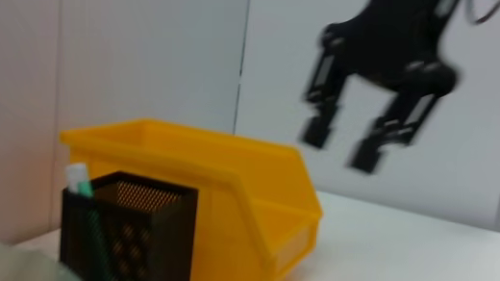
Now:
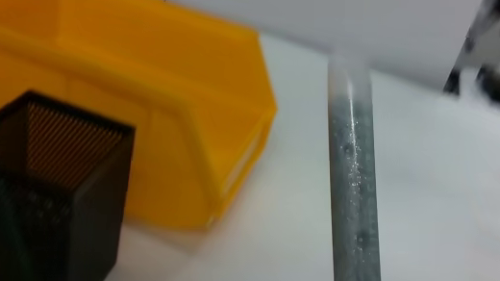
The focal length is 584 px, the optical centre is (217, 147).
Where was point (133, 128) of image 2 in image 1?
[196, 190]
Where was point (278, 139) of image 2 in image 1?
[329, 252]
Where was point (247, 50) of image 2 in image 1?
[290, 161]
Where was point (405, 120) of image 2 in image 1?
[452, 244]
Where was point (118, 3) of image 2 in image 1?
[187, 138]
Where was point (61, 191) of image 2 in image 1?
[142, 214]
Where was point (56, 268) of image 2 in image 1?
out of view
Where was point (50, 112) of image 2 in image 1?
[134, 186]
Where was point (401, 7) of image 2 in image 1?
[434, 154]
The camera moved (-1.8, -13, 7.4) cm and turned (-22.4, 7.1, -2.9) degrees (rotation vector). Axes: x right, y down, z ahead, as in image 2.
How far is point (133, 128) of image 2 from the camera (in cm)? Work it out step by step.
Same point in image 1: (196, 190)
Lens distortion: small
Without the rotation = (196, 190) rotated by (22.4, -7.1, 2.9) degrees = (123, -49)
Shift in y = -49 - 128 = -177 px
Pixels from centre = -49 - 147 = -196 px
Depth = (focal length * move down - pixels from centre * move ahead) / shift = (584 * (-13) - (-196) * 7.4) / (-177) = (-7592 - (-1450.4)) / (-177) = -6141.6 / (-177) = 34.7 cm
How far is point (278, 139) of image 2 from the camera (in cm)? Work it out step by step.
Same point in image 1: (329, 252)
Lens distortion: small
Without the rotation = (329, 252) rotated by (22.4, -7.1, 2.9) degrees = (255, 24)
Shift in y = 24 - 139 = -115 px
Pixels from centre = 24 - 147 = -123 px
Depth = (focal length * move down - pixels from centre * move ahead) / shift = (584 * (-13) - (-123) * 7.4) / (-115) = (-7592 - (-910.2)) / (-115) = -6681.8 / (-115) = 58.1 cm
